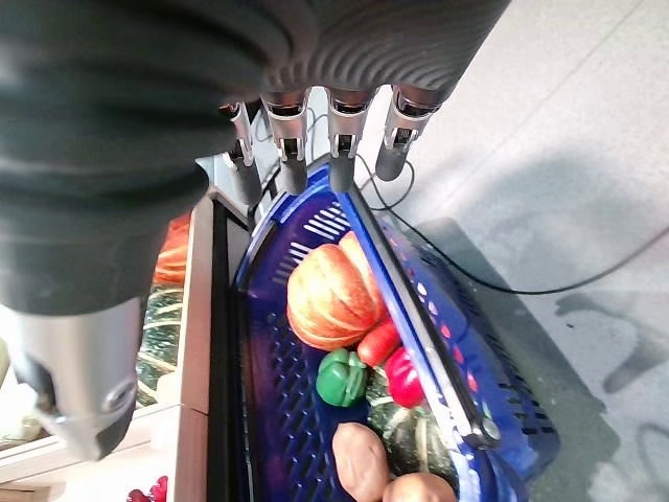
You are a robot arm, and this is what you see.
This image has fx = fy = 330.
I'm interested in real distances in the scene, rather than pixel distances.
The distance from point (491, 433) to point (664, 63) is 24.2 in.
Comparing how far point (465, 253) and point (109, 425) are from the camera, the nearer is point (109, 425).
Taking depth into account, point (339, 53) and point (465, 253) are 23.5 in apart.
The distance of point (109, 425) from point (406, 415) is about 16.9 in.
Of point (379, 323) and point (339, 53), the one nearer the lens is point (339, 53).
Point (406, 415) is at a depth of 17.2 in.
